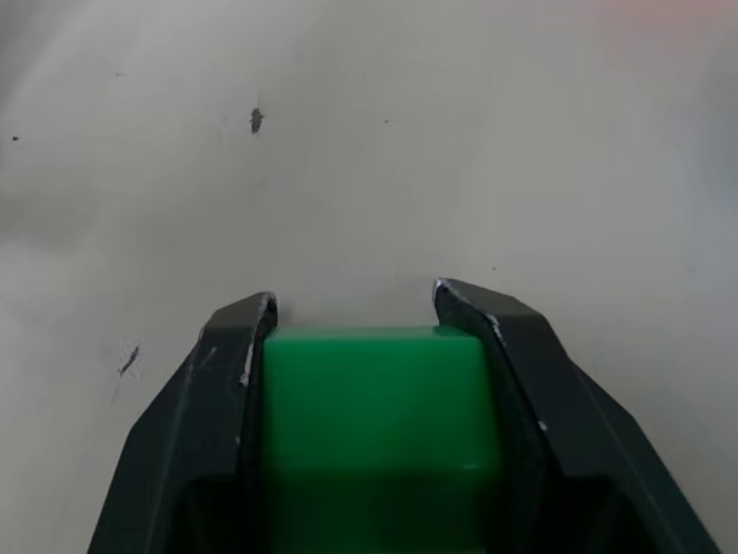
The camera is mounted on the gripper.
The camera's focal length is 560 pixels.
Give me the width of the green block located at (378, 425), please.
about 2.8 centimeters
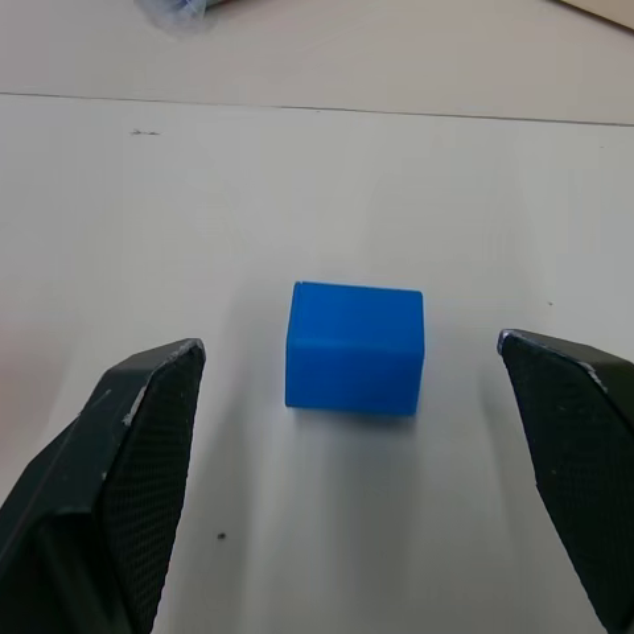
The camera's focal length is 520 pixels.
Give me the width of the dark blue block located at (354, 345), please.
about 2.8 centimeters
